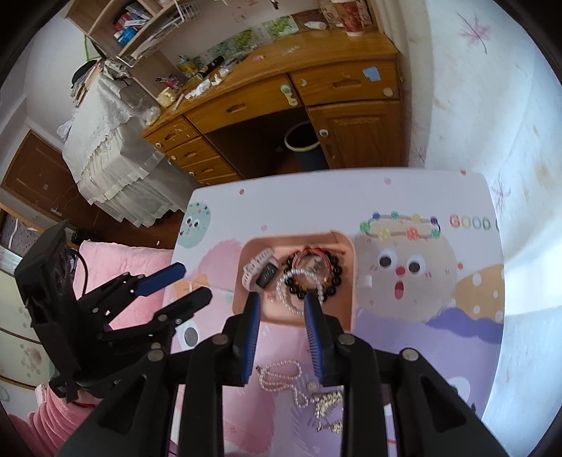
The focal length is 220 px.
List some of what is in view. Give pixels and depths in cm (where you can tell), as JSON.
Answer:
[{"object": "white watch", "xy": [258, 267], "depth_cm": 30.3}, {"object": "black bead bracelet", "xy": [335, 278]}, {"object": "white pearl bracelet", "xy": [287, 304]}, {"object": "silver chain", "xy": [327, 404]}, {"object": "table", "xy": [422, 197], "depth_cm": 28.9}, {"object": "pearl necklace", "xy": [281, 376]}]

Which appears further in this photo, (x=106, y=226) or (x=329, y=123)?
(x=106, y=226)

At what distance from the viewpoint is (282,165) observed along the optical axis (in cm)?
136.9

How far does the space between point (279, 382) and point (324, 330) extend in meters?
0.263

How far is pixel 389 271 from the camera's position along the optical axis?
27.8cm

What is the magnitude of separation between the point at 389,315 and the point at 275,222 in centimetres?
24.6

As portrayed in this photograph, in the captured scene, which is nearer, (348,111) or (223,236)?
(223,236)

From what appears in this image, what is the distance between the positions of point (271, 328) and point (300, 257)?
12.2cm

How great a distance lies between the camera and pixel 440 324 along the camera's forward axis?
0.219 meters

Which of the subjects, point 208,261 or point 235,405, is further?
point 208,261

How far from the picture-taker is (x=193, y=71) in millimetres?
888

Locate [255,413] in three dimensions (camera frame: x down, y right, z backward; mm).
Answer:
(285, -44, -273)

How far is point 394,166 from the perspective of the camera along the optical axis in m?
0.817

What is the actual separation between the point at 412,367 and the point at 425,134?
56.6 cm

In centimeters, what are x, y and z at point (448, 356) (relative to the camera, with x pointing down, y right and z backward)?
(15.6, 22.9, -19.6)

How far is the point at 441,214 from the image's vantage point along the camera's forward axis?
0.267 meters

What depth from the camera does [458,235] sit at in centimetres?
24.5

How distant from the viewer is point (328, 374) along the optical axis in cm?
6.7
